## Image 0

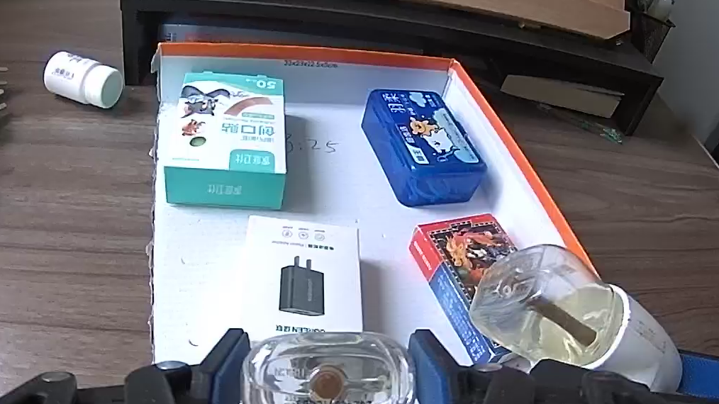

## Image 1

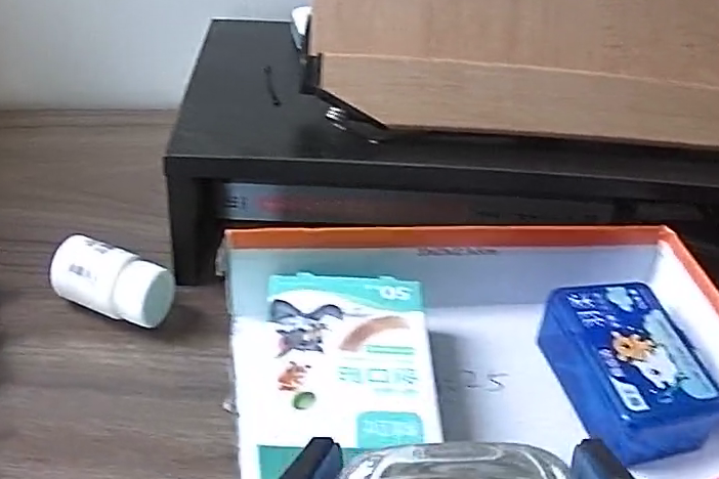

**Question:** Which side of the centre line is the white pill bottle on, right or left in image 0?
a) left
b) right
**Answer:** a) left

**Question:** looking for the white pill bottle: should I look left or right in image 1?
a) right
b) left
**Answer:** b) left

